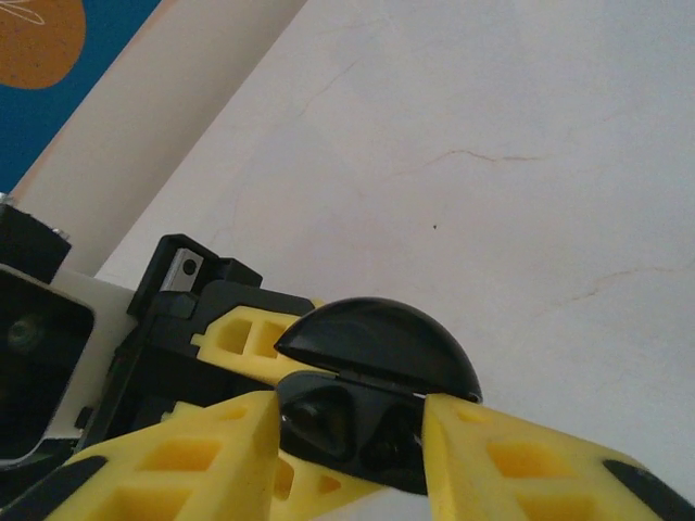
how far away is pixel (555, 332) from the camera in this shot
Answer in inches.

roughly 9.6 inches

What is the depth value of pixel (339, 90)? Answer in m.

roughly 0.477 meters

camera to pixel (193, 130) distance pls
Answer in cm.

roughly 68.1 centimeters

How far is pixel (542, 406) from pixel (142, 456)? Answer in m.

roughly 0.223 meters

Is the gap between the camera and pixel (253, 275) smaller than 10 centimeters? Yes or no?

no

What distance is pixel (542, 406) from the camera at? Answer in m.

roughly 0.231 meters

